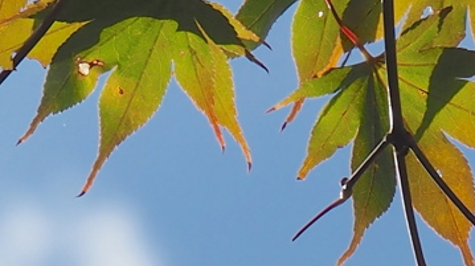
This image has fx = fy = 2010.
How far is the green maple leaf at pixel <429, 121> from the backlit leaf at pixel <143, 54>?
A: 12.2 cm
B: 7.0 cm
B
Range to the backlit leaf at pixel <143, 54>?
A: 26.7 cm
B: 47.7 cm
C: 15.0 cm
B
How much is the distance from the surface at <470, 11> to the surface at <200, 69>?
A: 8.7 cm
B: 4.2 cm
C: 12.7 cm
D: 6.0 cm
A
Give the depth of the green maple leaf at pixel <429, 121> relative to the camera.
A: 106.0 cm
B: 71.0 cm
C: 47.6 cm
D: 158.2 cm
C
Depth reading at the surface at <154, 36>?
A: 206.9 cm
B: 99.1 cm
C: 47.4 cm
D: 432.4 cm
C
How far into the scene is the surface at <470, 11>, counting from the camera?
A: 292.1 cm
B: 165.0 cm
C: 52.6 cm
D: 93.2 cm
C
